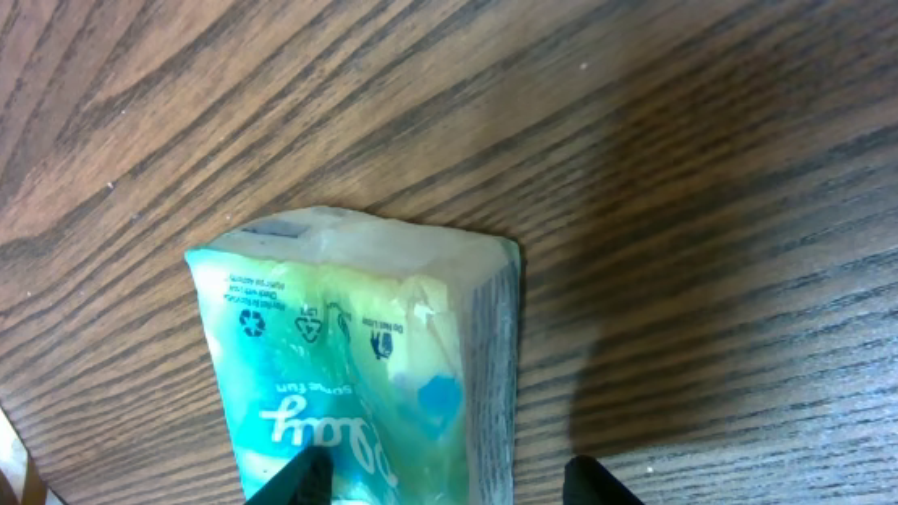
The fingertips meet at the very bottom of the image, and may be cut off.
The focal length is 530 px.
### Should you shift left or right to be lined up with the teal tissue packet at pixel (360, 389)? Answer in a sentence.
To reach the teal tissue packet at pixel (360, 389), the hand has to go left.

